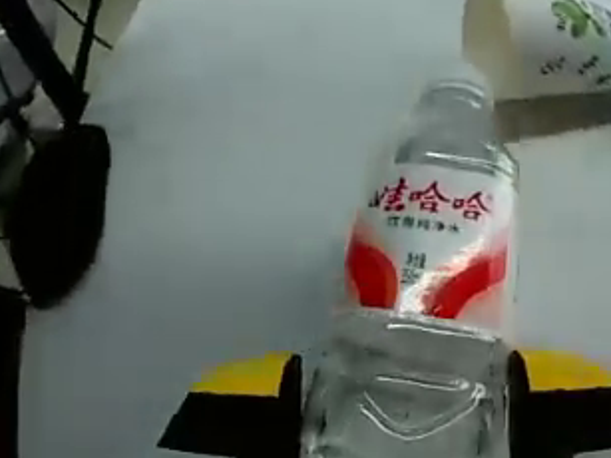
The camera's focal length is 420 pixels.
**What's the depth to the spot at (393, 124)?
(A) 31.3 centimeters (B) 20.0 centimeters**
(B) 20.0 centimeters

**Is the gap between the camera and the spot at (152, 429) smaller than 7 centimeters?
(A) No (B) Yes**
(A) No

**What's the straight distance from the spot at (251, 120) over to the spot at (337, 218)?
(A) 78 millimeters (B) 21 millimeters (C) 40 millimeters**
(A) 78 millimeters

